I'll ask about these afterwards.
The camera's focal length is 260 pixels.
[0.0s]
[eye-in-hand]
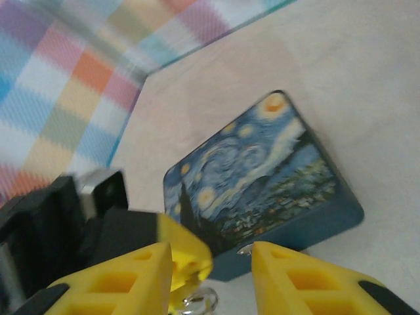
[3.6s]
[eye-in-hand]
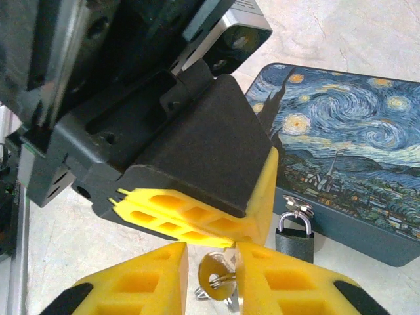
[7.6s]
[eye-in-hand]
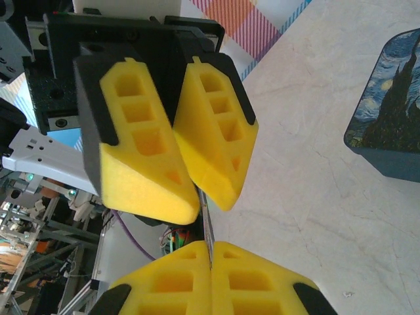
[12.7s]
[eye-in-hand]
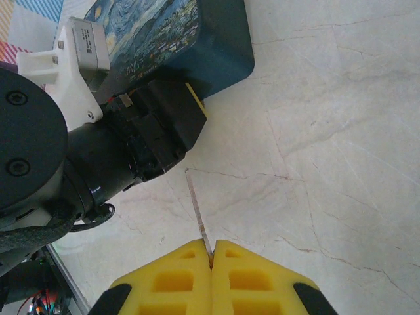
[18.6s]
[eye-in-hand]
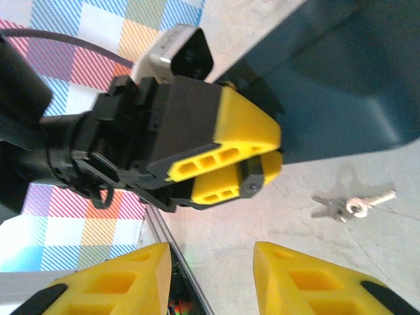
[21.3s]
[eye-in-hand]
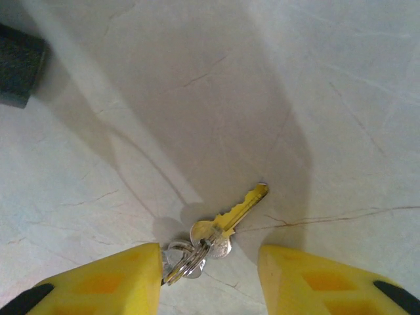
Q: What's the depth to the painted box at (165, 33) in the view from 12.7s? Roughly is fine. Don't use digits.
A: one hundred ninety-three millimetres
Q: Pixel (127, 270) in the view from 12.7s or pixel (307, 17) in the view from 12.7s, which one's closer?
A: pixel (307, 17) in the view from 12.7s
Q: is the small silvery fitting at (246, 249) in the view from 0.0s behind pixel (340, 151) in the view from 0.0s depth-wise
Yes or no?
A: no
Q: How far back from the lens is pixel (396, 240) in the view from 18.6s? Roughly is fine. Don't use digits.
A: one hundred ninety-three millimetres
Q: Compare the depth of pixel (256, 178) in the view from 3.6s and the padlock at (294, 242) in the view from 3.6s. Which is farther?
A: the padlock at (294, 242) in the view from 3.6s
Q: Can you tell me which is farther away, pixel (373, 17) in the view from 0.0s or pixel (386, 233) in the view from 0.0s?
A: pixel (373, 17) in the view from 0.0s
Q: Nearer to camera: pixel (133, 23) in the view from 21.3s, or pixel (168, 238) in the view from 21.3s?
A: pixel (133, 23) in the view from 21.3s
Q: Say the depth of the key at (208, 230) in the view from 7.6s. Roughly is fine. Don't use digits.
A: four hundred seventy-eight millimetres
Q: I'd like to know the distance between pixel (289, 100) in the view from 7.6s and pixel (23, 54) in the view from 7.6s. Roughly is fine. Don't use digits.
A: four hundred one millimetres
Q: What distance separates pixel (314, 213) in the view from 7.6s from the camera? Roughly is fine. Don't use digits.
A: three hundred twenty-six millimetres
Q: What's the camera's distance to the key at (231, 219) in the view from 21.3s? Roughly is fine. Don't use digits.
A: ninety millimetres
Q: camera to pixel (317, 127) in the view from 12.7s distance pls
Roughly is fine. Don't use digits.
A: one hundred eighty-eight millimetres
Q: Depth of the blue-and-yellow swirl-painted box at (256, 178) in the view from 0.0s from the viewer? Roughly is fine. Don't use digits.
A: two hundred twenty-three millimetres
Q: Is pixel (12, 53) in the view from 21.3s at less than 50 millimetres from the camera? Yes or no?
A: no
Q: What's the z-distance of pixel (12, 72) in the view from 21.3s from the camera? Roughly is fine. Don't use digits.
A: ninety-four millimetres
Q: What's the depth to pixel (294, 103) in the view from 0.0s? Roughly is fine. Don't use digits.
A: three hundred twenty-six millimetres
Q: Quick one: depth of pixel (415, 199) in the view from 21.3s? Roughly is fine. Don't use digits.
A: sixty-five millimetres
